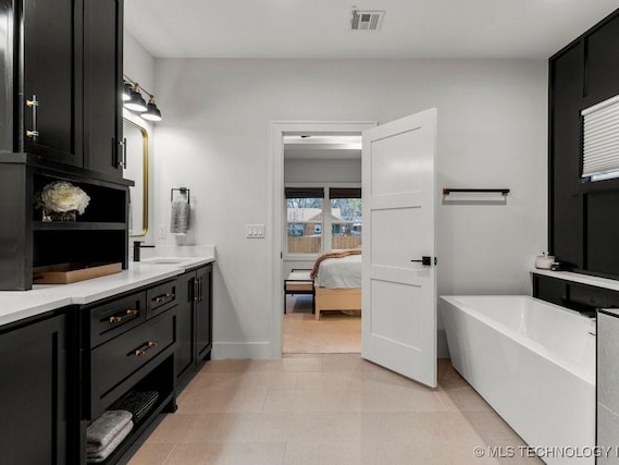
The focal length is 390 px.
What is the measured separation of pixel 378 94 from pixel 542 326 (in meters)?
2.40

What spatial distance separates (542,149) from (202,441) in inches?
140

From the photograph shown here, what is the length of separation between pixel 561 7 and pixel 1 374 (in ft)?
12.0

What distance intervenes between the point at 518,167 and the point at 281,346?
2.72 meters

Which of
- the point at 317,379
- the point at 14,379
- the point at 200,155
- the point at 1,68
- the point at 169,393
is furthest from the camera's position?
the point at 200,155

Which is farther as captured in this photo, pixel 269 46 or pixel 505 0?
pixel 269 46

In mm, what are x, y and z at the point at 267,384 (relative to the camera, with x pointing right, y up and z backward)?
(-319, -1155, -2998)

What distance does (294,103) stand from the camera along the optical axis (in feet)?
11.8

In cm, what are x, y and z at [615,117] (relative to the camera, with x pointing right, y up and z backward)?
(220, 83, -274)

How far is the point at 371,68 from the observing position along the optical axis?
3.56 m

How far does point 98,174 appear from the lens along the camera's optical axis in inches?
82.3

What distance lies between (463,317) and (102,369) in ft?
7.70

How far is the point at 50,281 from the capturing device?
1829 millimetres

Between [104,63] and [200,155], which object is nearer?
[104,63]

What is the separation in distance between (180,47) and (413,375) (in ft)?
10.9

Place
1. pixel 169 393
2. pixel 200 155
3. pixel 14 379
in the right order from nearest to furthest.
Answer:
pixel 14 379
pixel 169 393
pixel 200 155

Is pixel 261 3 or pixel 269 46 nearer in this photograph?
pixel 261 3

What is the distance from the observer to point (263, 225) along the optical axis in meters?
3.61

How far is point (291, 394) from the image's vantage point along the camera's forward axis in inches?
111

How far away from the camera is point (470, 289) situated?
3.53 m

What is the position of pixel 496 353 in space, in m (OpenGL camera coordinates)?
(1.16, -0.75, -2.39)

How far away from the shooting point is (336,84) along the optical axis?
3.57 meters

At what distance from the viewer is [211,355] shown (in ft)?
11.9
